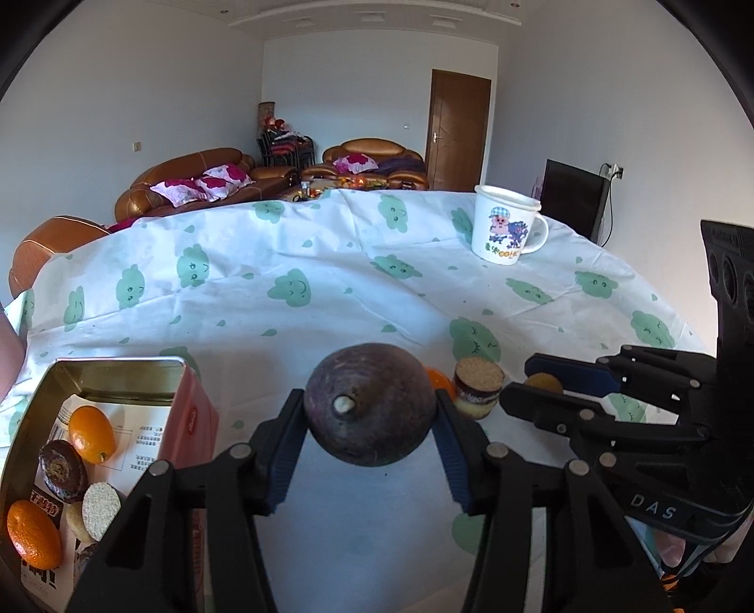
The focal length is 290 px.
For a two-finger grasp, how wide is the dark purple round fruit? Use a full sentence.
To grasp the dark purple round fruit, the gripper must open about 48 mm.
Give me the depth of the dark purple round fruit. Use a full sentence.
As far as I can tell, the dark purple round fruit is 88 mm from the camera.
